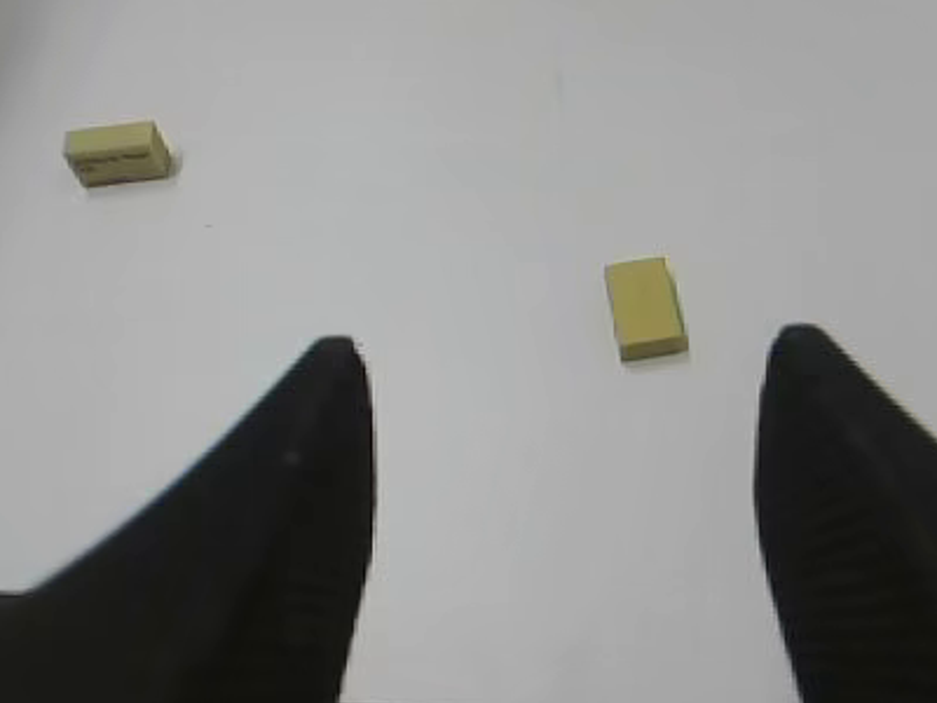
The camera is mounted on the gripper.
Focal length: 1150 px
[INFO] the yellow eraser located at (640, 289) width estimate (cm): 2.2
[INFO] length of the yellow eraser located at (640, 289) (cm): 3.2
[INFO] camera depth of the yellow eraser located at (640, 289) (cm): 37.5
